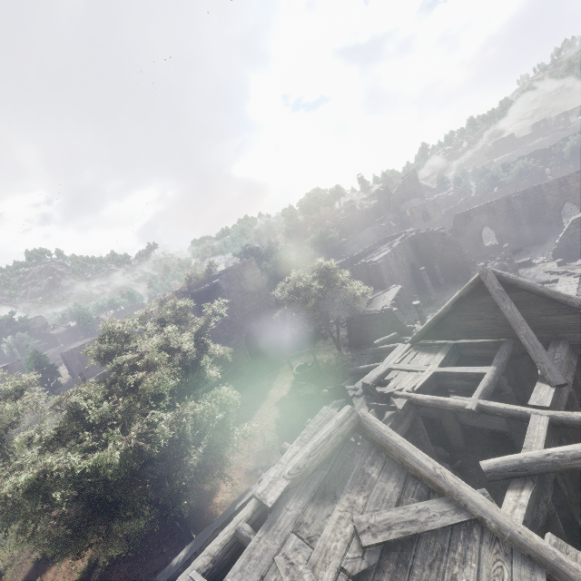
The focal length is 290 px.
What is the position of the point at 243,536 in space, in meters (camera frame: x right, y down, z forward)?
(-0.70, 3.67, 4.32)

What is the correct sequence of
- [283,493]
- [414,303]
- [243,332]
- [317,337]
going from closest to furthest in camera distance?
[283,493]
[414,303]
[243,332]
[317,337]

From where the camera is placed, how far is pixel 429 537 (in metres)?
4.39

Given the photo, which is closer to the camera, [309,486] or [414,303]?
[309,486]

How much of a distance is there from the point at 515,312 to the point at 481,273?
79.9 inches

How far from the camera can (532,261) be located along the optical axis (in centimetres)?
3047

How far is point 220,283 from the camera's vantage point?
978 inches

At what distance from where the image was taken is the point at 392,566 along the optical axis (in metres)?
4.07

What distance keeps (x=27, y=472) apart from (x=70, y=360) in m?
45.2

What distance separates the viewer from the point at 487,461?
693 centimetres

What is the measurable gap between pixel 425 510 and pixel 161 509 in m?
10.5

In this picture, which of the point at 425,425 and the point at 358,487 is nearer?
the point at 358,487

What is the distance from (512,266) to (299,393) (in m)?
25.4

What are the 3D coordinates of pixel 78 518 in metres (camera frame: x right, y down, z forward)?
(-6.80, 7.33, 9.32)

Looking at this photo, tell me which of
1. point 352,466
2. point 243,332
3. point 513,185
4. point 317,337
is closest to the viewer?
point 352,466

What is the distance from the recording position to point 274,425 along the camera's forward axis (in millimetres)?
16375

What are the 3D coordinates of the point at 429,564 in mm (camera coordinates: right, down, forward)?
(1971, 3872, 4109)

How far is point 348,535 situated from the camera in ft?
14.3

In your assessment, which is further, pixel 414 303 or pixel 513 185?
pixel 513 185

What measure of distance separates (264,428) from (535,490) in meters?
12.5

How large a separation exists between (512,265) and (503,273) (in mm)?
22216

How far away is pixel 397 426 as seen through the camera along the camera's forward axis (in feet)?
33.3

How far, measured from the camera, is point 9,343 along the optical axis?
2394 inches
